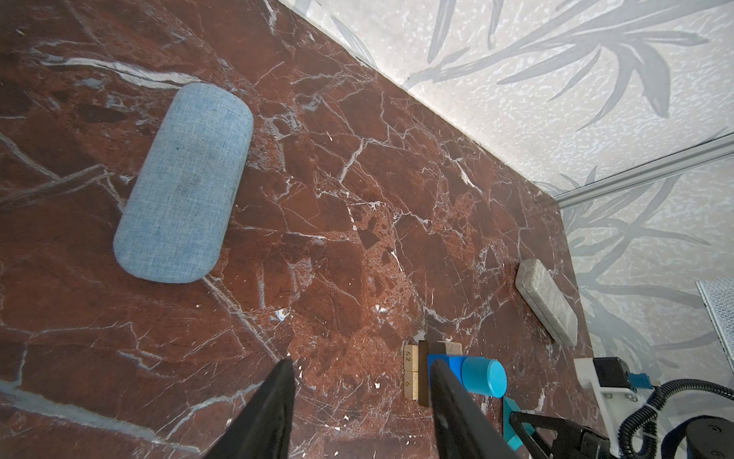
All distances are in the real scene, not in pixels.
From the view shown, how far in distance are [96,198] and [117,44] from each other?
0.430 feet

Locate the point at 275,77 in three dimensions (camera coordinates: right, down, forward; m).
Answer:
(-0.105, -0.164, 0.300)

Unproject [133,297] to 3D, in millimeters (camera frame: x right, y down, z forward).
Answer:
(-164, 45, 181)

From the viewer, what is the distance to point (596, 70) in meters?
0.440

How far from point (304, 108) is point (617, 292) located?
2.671ft

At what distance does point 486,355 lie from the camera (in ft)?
1.248

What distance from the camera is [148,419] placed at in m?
0.170

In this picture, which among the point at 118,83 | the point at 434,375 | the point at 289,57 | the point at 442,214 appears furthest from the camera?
the point at 442,214

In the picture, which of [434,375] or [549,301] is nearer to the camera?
[434,375]

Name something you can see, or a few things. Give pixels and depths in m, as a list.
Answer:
- blue cylinder (484,377): 0.237 m
- grey-blue fabric case (184,183): 0.184 m
- grey stone-like brick (548,302): 0.463 m

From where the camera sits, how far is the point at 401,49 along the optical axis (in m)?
0.422

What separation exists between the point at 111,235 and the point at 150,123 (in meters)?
0.093

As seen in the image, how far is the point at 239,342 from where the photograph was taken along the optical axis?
0.689 ft

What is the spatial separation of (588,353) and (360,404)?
616mm

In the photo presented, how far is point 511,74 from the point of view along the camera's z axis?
45.2 cm

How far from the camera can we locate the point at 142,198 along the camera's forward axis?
0.562 feet

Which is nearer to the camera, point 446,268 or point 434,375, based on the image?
point 434,375

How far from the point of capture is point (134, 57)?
0.222 meters
